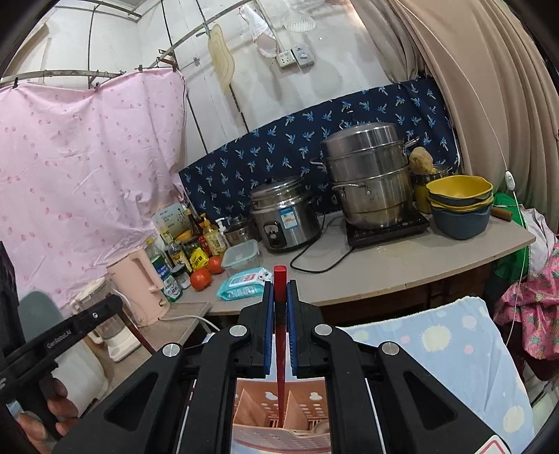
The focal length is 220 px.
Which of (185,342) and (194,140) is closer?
(185,342)

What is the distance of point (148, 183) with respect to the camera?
2.995ft

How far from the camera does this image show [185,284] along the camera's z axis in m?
0.827

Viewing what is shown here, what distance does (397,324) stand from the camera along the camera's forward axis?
369 millimetres

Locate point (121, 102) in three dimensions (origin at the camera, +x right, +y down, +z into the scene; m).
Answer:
(-0.797, -0.661, 0.699)

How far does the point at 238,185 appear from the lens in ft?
3.566

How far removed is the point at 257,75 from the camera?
2.991ft

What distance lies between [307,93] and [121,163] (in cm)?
97.0

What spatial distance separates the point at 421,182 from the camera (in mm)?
660

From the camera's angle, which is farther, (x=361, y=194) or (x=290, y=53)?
(x=290, y=53)

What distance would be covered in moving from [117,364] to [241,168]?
0.984m

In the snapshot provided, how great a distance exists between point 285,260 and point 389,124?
22.60 inches

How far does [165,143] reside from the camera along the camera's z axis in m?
0.972

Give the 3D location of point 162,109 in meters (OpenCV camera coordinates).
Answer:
(-0.649, -0.685, 0.907)

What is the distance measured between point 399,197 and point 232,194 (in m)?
0.826

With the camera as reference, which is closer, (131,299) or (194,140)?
(131,299)

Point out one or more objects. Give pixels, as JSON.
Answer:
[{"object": "bright red chopstick", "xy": [280, 349]}, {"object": "light blue cloth", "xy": [454, 342]}]

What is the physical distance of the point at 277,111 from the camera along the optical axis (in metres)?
0.977
